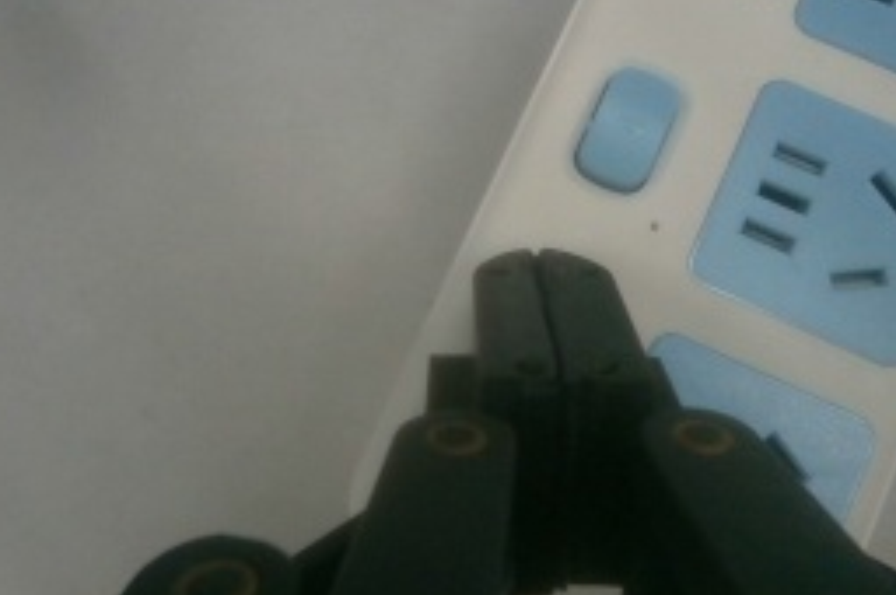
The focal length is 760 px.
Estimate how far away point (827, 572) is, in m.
0.054
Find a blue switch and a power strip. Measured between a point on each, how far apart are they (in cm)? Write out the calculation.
Blue switch: pixel (635, 113), depth ≈ 11.3 cm
Power strip: pixel (764, 148), depth ≈ 11.3 cm
Offset in the image plane ≈ 2.0 cm
Depth offset = 11.3 - 11.3 = 0.0 cm
Distance = √(offset in the image plane² + depth offset²) = √(2.0² + 0.0²) = 2.0 cm
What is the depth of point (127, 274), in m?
0.144
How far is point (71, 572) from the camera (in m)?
0.137
